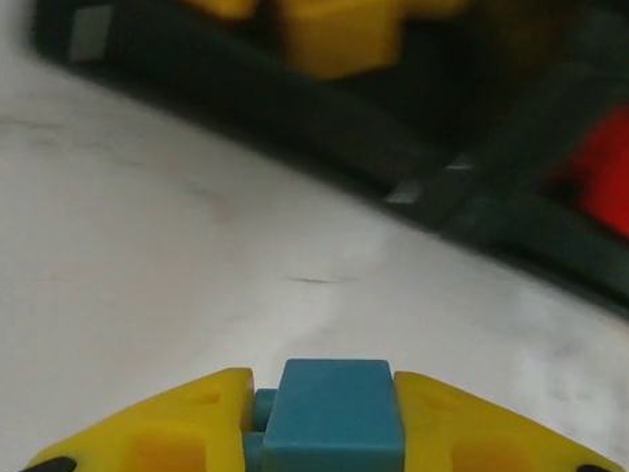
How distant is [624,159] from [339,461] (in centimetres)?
14.4

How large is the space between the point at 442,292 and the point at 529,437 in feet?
0.42

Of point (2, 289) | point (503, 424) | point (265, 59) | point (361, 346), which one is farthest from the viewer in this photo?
point (361, 346)

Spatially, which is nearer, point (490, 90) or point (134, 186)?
point (490, 90)

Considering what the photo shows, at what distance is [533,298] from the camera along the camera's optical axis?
0.678 feet

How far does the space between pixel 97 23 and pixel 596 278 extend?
0.16 m

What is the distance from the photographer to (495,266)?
7.93 inches

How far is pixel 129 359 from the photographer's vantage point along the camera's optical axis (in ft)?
0.54

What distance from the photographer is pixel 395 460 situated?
0.208ft

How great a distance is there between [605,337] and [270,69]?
0.18 metres

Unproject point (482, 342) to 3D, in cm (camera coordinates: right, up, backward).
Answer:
(6.3, -4.0, -20.0)

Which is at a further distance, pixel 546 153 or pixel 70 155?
pixel 70 155

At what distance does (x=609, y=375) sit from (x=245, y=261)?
0.521ft

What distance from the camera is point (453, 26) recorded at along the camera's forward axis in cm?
18.0

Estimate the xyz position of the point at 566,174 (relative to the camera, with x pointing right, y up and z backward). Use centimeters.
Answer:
(8.2, 2.0, -17.3)

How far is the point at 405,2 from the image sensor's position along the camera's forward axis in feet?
0.56

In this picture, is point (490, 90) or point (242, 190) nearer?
point (490, 90)

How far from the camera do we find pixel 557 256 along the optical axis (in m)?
0.17

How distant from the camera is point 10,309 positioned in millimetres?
155

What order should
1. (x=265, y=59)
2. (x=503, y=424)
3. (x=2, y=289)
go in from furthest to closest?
(x=2, y=289)
(x=265, y=59)
(x=503, y=424)

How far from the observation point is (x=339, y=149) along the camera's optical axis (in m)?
0.14

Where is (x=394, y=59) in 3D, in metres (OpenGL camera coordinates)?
(0.027, 0.060, -0.182)

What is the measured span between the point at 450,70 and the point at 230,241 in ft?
0.30
